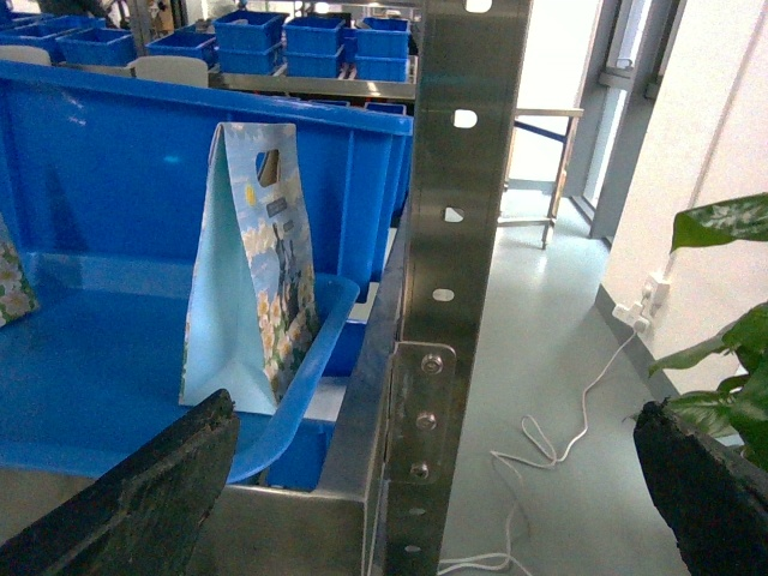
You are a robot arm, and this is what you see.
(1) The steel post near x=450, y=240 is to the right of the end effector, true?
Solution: yes
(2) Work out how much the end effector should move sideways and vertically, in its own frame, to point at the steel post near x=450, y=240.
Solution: 0.8 in right and 1.4 in down
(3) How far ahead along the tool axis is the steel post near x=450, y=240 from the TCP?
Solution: 6.8 in
